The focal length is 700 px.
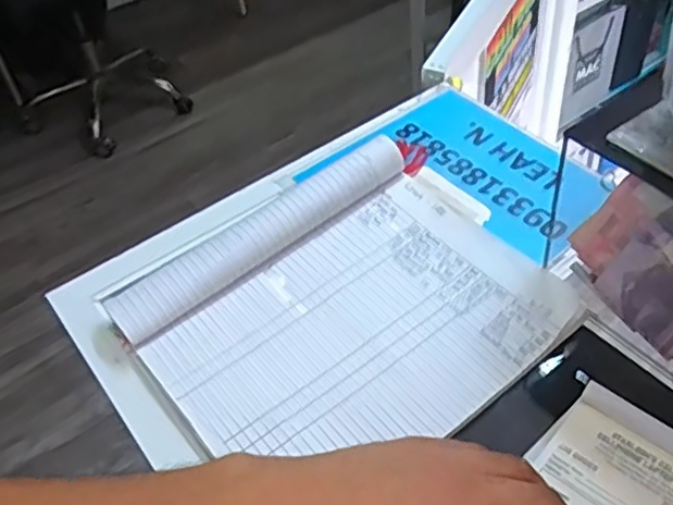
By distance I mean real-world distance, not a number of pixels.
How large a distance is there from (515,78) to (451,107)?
1.317 ft

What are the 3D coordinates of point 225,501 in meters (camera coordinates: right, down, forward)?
(-0.050, 0.112, 0.317)

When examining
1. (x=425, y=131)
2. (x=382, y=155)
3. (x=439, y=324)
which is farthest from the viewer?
(x=425, y=131)

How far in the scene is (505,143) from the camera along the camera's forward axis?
0.602 meters

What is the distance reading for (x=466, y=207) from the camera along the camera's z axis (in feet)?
1.825

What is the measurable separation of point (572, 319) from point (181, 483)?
266mm

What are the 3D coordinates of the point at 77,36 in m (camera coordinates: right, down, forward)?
(-0.883, -0.738, 2.445)

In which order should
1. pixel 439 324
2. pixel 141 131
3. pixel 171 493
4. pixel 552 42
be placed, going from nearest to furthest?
pixel 171 493
pixel 439 324
pixel 552 42
pixel 141 131

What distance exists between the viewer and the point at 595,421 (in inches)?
16.05

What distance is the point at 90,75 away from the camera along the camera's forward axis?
2.540m

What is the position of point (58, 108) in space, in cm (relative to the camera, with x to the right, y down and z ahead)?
(-99.5, -51.7, 256.7)

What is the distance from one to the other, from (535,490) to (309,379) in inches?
6.71

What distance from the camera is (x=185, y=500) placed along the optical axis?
1.045 ft

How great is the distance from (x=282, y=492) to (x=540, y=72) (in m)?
1.042

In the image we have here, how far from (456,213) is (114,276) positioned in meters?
0.266

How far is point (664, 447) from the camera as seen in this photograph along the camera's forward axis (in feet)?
1.282

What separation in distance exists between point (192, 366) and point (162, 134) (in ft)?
6.927

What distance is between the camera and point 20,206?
89.78 inches

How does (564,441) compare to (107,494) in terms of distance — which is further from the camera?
(564,441)

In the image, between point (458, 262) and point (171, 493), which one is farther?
point (458, 262)

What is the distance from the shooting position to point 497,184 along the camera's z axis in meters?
0.572

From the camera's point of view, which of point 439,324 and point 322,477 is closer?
point 322,477

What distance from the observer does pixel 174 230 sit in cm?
57.5
